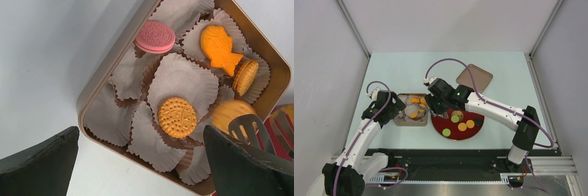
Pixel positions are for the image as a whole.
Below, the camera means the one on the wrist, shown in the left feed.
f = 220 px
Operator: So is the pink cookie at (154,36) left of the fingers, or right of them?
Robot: right
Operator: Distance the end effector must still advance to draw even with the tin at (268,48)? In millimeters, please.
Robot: 116 mm
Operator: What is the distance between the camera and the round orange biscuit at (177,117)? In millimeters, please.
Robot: 250 mm
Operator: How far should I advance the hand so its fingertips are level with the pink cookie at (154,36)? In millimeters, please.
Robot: 110 mm
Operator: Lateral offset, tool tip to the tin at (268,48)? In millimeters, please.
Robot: 141 mm to the right
